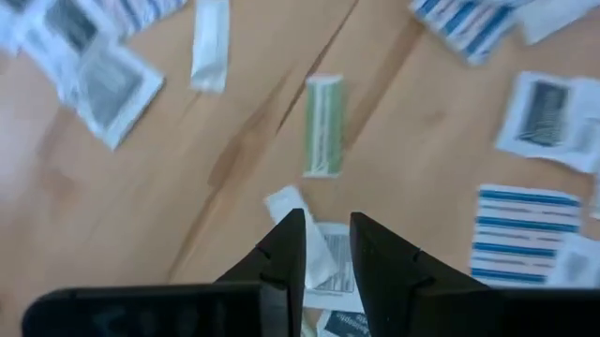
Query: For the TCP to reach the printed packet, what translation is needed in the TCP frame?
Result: Right: 0.007 meters; down: 0.063 meters; forward: 0.060 meters
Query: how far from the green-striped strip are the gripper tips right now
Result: About 0.091 meters
